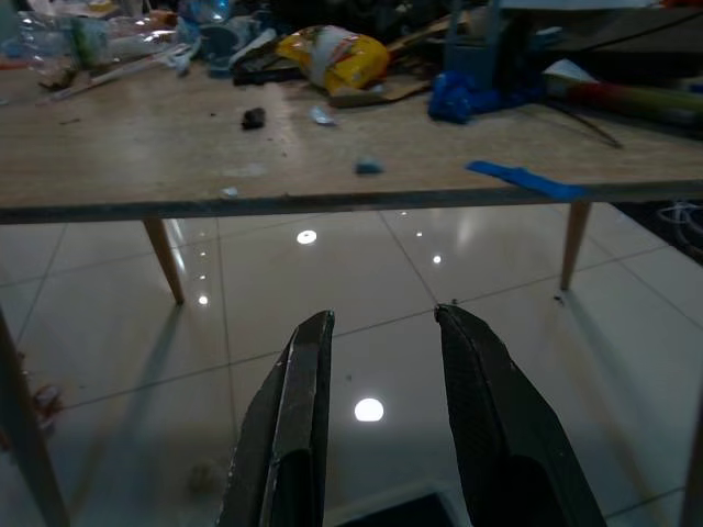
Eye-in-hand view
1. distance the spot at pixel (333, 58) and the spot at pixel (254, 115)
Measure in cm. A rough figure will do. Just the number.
11
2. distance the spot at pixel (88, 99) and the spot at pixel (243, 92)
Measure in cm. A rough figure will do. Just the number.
22
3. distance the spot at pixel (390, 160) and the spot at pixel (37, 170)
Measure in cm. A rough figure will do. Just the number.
34
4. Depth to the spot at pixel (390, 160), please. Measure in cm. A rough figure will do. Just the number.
40
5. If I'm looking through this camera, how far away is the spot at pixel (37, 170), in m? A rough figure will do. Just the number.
0.43
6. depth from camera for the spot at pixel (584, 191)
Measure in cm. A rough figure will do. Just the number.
34
